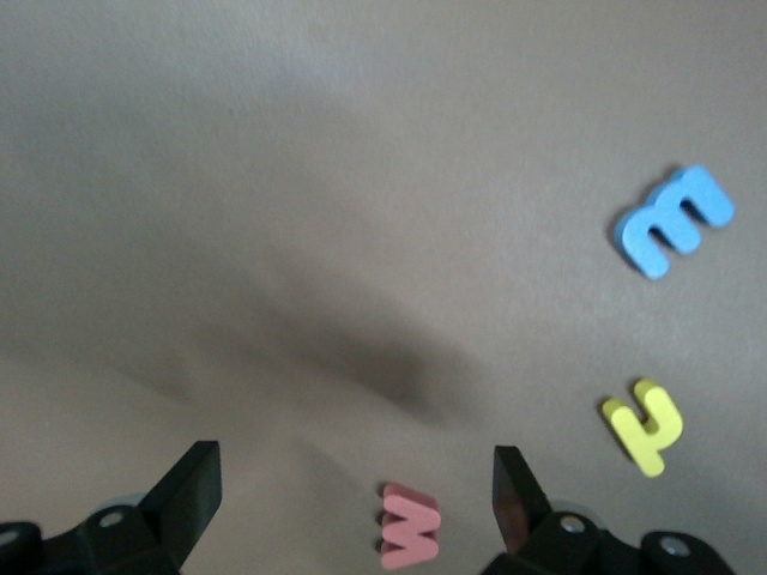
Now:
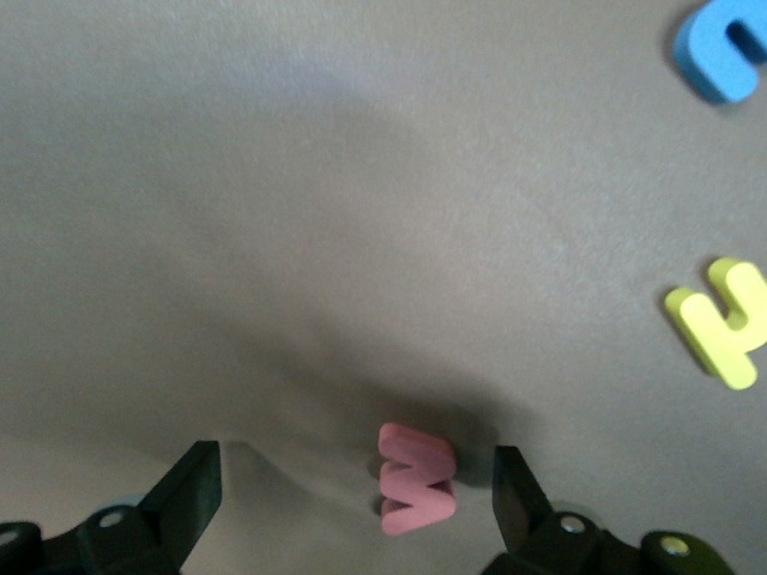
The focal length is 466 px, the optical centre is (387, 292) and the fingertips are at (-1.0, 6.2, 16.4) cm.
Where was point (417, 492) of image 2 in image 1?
[410, 538]
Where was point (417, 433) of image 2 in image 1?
[412, 494]
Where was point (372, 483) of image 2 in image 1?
[375, 529]
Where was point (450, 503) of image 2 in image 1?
[434, 548]
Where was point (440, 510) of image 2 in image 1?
[427, 553]
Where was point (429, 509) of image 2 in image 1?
[419, 551]
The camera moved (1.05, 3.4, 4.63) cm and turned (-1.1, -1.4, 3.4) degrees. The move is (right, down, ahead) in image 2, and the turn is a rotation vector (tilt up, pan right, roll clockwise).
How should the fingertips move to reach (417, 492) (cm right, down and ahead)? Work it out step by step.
Match in image 1: (410, 538)
Lens distortion: small
Without the rotation = (410, 538) rotated by (1.1, 1.4, -3.4) degrees = (435, 525)
Parallax in y = 525 - 492 = 33 px
Pixels from centre = 525 - 292 = 233 px
Depth = (focal length * move down - pixels from centre * move ahead) / parallax = (466 * 3.4 - 233 * 4.63) / 33 = (1584.4 - 1078.79) / 33 = 505.61 / 33 = 15.3 cm
Right of the camera = (x - centre x) * depth / focal length = (417 - 387) * 15.3 / 466 = 1.0 cm
Down from the camera = (y - centre y) * depth / focal length = (492 - 292) * 15.3 / 466 = 6.6 cm
From the fingertips = (right, down, depth) - fingertips = (1.0, 6.6, 15.3) - (-1.0, 6.2, 16.4) = (2.0, 0.4, -1.1) cm
Is that point where the fingertips would close? maybe
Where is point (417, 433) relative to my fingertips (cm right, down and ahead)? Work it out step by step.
Match in image 1: (412, 494)
Lens distortion: small
Without the rotation = (412, 494) rotated by (1.1, 1.4, -3.4) degrees = (435, 482)
Parallax in y = 482 - 433 = 49 px
Pixels from centre = 482 - 292 = 190 px
Depth = (focal length * move down - pixels from centre * move ahead) / parallax = (466 * 3.4 - 190 * 4.63) / 49 = (1584.4 - 879.7) / 49 = 704.7 / 49 = 14.4 cm
Right of the camera = (x - centre x) * depth / focal length = (417 - 387) * 14.4 / 466 = 0.9 cm
Down from the camera = (y - centre y) * depth / focal length = (433 - 292) * 14.4 / 466 = 4.4 cm
From the fingertips = (right, down, depth) - fingertips = (0.9, 4.4, 14.4) - (-1.0, 6.2, 16.4) = (1.9, -1.8, -2.0) cm
Is that point where the fingertips would close? no
